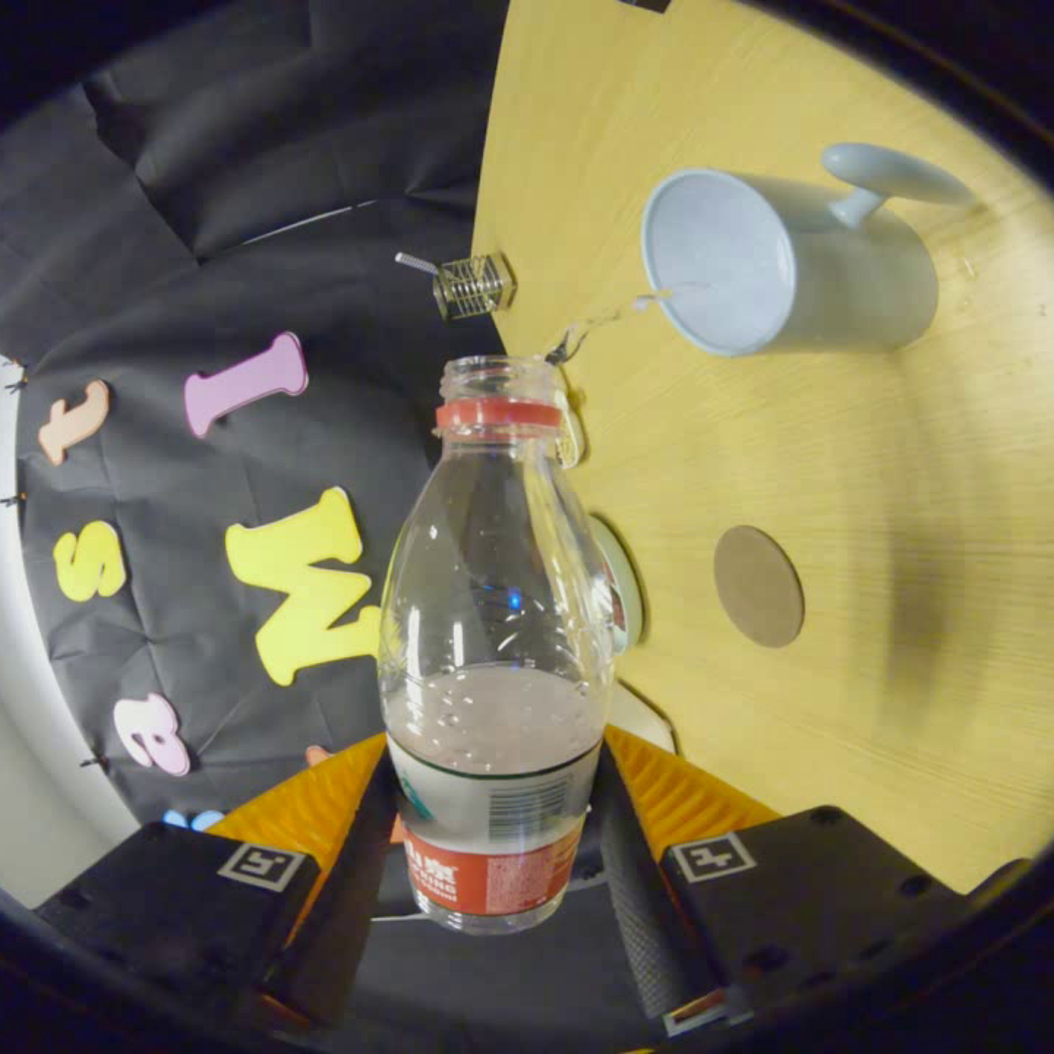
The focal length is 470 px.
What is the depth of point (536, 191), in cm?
36.4
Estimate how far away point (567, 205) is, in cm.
33.3
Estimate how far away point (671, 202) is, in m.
0.112
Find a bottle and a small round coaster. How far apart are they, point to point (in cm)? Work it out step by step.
Bottle: pixel (495, 653), depth: about 9.9 cm
Small round coaster: pixel (756, 580), depth: about 30.3 cm
Offset in the image plane: about 19.5 cm
Depth offset = 30.3 - 9.9 = 20.4 cm
Distance = sqrt(offset in the image plane^2 + depth offset^2) = sqrt(19.5^2 + 20.4^2) = 28.2 cm
